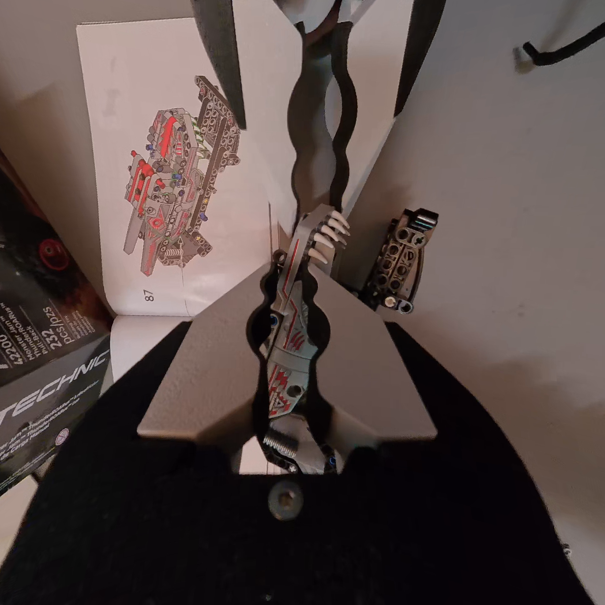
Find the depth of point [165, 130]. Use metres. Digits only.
0.194
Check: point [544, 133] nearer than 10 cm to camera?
No.
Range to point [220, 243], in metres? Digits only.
0.208
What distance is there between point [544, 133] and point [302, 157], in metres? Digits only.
0.157
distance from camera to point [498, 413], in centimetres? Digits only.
24.0
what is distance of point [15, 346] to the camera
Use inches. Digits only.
5.7
